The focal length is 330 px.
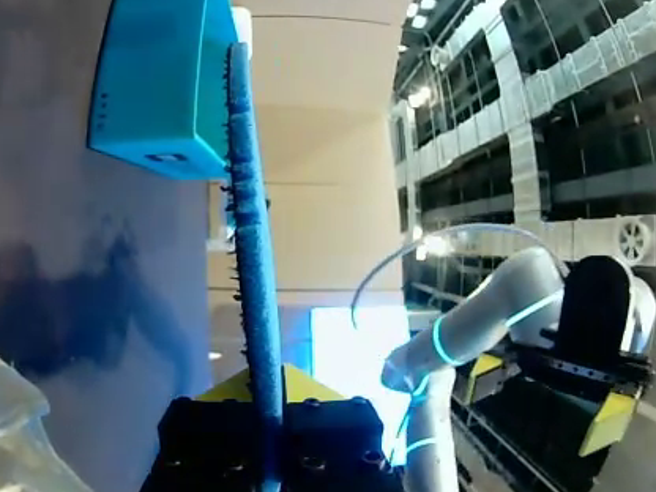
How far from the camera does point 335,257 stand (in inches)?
97.03

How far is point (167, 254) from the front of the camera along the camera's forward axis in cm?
63.0

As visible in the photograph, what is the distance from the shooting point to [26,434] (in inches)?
4.50

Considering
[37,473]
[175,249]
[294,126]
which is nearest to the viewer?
[37,473]

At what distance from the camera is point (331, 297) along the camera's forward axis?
241.2 centimetres

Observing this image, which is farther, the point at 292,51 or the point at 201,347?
the point at 292,51

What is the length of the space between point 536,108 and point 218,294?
15.776 feet

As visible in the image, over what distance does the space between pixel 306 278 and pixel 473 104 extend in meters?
5.144

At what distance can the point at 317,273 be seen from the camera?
7.987 feet

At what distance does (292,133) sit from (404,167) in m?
5.314

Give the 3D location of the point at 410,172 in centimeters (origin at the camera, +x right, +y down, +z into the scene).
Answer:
(191.5, -163.8, 732.6)

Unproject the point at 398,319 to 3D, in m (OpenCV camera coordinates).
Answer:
(0.482, 0.490, 2.186)

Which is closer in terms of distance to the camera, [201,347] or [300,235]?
[201,347]

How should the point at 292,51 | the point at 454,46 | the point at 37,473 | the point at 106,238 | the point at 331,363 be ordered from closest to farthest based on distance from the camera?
the point at 37,473 → the point at 106,238 → the point at 331,363 → the point at 292,51 → the point at 454,46

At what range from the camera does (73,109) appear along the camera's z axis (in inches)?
10.45

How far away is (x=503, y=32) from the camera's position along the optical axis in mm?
4084

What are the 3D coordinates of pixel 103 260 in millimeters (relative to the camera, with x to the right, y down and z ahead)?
(-290, 21, 363)

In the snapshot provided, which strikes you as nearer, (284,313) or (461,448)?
(284,313)

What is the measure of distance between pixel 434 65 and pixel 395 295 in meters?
5.966

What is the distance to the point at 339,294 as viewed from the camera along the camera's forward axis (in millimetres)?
2423

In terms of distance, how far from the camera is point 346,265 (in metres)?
2.463

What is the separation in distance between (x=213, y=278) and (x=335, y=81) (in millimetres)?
1811

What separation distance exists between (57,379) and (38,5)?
388 millimetres
